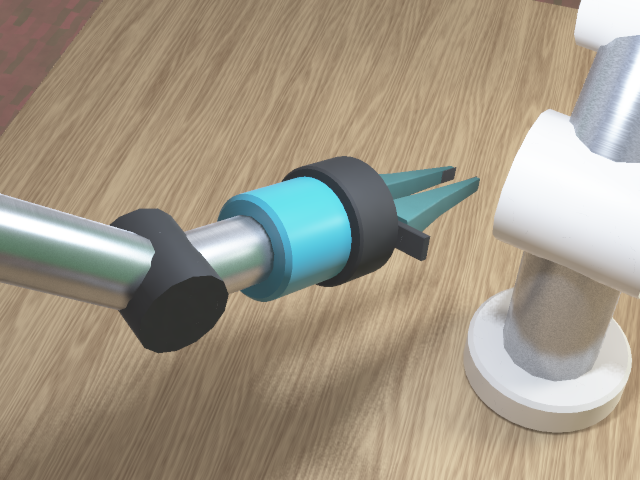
> What distance is the spot at pixel (x=447, y=328) from the camera at? (in mm)
1010 mm.
> When you look at this picture and think about how far things are from the camera, which would you say is nearer, the spot at pixel (x=528, y=69) or the spot at pixel (x=629, y=298)?
The spot at pixel (x=629, y=298).
> Not the pixel distance, the real one: how far is the spot at pixel (x=474, y=382) from the spot at pixel (x=447, y=328)? (in mm)
72 mm.
> What's the range from the camera to the spot at pixel (x=548, y=285)? (in mm)
862 mm.
> depth of the spot at pixel (x=474, y=382)
(in mm)
953 mm.
